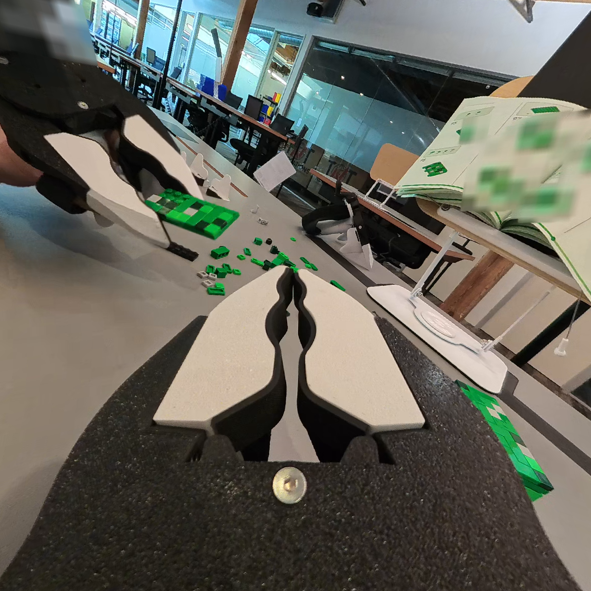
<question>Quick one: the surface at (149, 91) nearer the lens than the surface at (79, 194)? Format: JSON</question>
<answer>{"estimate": false}</answer>
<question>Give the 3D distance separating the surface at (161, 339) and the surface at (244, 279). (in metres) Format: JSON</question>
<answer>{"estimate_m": 0.136}</answer>
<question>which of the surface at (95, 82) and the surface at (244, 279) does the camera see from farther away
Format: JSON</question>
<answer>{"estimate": "surface at (244, 279)"}</answer>
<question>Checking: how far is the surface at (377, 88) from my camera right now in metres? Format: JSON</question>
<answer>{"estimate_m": 4.315}</answer>
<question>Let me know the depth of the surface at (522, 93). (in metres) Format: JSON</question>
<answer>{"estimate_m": 0.410}</answer>
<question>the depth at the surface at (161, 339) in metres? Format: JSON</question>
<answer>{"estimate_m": 0.197}</answer>
